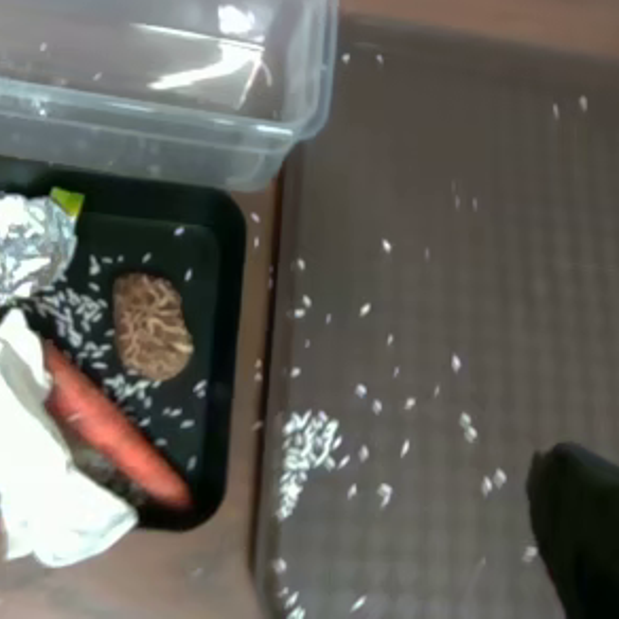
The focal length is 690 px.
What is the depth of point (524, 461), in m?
0.405
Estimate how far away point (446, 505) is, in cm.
39.1
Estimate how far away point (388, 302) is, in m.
0.429
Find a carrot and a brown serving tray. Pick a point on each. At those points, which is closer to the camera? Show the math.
Carrot: pixel (79, 405), depth ~ 36.2 cm
Brown serving tray: pixel (503, 185), depth ~ 46.8 cm
Depths: 36.2 < 46.8
Answer: carrot
